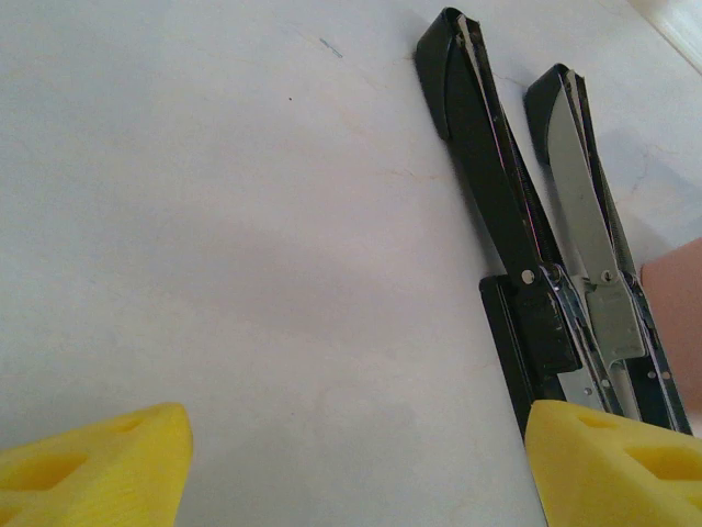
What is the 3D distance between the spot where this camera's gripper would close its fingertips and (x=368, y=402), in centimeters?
5.4

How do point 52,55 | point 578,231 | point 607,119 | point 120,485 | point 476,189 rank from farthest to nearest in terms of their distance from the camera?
point 607,119, point 578,231, point 476,189, point 52,55, point 120,485

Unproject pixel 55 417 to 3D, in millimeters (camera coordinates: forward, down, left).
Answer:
(101, 37, 70)

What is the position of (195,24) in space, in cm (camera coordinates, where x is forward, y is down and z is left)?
(16.1, -8.9, 5.9)

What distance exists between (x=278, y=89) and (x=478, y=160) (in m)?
0.095

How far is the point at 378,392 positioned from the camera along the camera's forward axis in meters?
0.149

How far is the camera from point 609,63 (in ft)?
1.301

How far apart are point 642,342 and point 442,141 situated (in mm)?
133

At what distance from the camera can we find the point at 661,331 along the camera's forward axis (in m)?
0.253

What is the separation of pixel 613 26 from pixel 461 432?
1.565 feet

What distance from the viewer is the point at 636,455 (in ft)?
0.227

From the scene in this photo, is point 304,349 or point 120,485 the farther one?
point 304,349

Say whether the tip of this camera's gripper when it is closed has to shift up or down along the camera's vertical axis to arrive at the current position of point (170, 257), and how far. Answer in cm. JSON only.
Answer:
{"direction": "up", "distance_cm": 3.6}

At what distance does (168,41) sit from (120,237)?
0.255 ft

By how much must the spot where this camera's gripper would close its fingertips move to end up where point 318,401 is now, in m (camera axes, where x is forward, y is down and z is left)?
(0.043, 0.009, 0.012)

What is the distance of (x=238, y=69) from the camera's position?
0.539 feet

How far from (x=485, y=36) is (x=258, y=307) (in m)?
0.248

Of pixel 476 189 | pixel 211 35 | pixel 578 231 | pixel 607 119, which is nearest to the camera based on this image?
pixel 211 35

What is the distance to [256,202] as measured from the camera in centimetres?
14.9

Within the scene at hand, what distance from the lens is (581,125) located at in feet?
0.816

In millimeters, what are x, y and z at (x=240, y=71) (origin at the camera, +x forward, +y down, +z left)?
(165, -73, 43)

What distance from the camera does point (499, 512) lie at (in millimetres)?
159

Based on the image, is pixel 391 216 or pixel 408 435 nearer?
pixel 408 435

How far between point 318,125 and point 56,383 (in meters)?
0.126

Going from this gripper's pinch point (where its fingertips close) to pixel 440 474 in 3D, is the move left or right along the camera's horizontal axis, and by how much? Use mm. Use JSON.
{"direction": "right", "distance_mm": 30}

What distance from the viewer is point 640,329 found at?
0.199m
